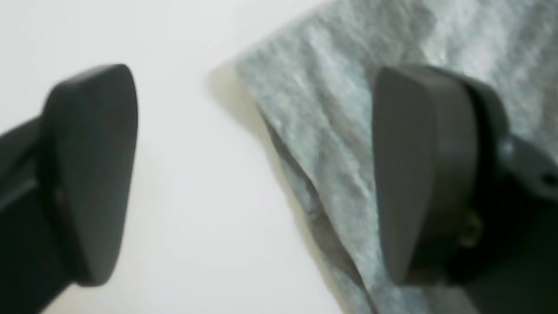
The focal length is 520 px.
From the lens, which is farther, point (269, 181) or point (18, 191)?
point (269, 181)

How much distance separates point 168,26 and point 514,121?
142 millimetres

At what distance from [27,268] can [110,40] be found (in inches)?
6.52

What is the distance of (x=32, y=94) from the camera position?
0.24m

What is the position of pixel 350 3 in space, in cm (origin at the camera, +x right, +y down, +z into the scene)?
(2.7, -5.8, 19.1)

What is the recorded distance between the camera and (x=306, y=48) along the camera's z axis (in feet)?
0.63

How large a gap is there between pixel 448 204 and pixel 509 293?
0.66 inches

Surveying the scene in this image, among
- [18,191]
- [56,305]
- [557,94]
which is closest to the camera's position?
[18,191]

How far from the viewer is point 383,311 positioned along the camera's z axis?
20.0 cm

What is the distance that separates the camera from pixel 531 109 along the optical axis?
0.590ft

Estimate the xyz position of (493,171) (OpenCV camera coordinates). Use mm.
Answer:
(32, 2, 77)

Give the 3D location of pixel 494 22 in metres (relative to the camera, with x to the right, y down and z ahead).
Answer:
(0.076, -0.048, 0.182)

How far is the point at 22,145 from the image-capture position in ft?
0.27

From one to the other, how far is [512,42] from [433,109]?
0.396ft

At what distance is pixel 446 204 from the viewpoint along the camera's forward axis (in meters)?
0.08

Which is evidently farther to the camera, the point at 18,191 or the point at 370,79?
the point at 370,79

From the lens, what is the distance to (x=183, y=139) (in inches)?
8.68

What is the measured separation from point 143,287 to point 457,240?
0.18 m

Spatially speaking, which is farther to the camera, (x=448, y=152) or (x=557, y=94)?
(x=557, y=94)

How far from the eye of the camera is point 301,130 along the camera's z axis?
7.82 inches

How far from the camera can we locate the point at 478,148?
7.9 cm

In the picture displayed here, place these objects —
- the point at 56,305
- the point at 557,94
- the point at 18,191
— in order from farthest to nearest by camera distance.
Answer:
the point at 56,305 → the point at 557,94 → the point at 18,191

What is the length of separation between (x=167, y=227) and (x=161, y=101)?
0.180 ft
